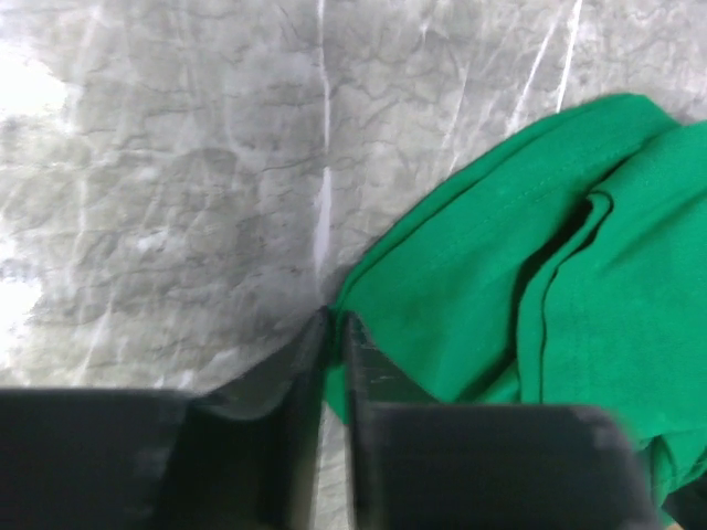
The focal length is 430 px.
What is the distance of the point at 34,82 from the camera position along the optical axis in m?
0.098

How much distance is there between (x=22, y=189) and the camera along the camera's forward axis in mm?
104

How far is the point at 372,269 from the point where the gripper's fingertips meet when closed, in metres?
0.022

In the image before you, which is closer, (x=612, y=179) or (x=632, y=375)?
(x=612, y=179)

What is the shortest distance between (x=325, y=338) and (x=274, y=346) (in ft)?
0.089

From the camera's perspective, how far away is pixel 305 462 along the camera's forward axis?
0.085m

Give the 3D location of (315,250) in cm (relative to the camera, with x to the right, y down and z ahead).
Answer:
(-1.2, -0.6, 14.3)

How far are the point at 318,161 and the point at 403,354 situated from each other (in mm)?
79

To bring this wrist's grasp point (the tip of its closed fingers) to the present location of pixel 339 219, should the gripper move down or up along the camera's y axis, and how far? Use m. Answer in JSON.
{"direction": "up", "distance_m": 0.034}

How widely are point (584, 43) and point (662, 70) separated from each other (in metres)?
0.051

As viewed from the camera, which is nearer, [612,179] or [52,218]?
[52,218]

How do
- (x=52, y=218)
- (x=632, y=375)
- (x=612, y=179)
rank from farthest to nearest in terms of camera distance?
(x=632, y=375) > (x=612, y=179) > (x=52, y=218)

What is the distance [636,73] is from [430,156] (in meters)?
0.105

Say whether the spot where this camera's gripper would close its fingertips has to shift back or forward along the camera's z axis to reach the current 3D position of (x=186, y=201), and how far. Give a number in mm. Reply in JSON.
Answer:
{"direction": "back", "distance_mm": 29}

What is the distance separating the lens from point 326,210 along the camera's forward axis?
0.140 meters

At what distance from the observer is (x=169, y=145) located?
114mm

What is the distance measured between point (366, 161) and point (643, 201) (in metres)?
0.116

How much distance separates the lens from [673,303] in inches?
7.30

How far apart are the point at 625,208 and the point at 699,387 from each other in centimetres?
8.9

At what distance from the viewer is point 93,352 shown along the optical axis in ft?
0.405

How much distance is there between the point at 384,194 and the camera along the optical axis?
0.147 m

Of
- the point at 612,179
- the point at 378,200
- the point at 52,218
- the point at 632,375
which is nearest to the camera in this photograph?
the point at 52,218

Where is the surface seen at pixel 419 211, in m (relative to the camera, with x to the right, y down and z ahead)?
(0.024, -0.020, 0.153)

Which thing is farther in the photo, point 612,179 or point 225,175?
point 612,179

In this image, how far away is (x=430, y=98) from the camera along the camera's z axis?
0.142m

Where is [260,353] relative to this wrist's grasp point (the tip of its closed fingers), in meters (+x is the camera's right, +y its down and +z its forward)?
(-0.025, 0.012, -0.002)

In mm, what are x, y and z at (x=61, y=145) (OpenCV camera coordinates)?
(-71, -30, 104)
